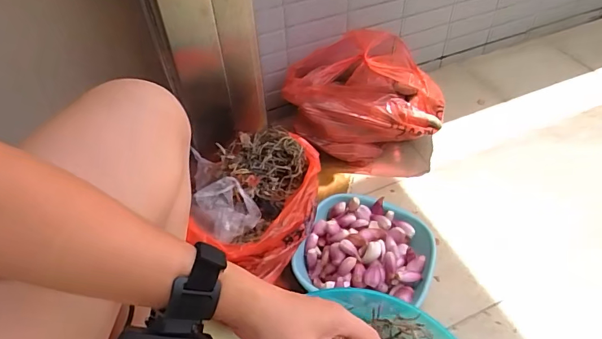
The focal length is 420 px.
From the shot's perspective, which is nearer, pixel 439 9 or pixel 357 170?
pixel 357 170

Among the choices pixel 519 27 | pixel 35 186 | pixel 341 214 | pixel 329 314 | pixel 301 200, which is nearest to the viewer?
pixel 35 186

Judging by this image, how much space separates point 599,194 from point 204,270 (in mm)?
889

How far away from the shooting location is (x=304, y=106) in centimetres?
84.9

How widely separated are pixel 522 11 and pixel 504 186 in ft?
1.82

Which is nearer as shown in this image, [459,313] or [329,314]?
[329,314]

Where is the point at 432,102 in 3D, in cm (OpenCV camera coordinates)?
(27.0, -13.8, 86.2)

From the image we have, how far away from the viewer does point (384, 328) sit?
1.364 ft

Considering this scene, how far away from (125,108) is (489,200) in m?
0.73

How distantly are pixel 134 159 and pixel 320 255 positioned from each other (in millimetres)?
373

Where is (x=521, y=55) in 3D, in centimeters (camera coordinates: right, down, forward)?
(60.9, -31.4, 115.9)

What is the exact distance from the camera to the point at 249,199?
0.68 metres

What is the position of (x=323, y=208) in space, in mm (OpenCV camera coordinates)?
(41, 69, 743)

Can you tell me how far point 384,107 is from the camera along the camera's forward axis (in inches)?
33.61

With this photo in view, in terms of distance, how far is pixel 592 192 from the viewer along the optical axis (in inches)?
34.19

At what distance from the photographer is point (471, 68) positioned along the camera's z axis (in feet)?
3.79

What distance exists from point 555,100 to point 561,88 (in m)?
0.05

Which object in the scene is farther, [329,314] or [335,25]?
[335,25]

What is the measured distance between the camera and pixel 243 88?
0.84 meters

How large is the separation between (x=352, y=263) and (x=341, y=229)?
0.06m

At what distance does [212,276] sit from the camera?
1.018 feet

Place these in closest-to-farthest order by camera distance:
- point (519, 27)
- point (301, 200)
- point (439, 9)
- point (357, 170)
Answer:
point (301, 200), point (357, 170), point (439, 9), point (519, 27)

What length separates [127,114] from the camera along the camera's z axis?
0.42 meters
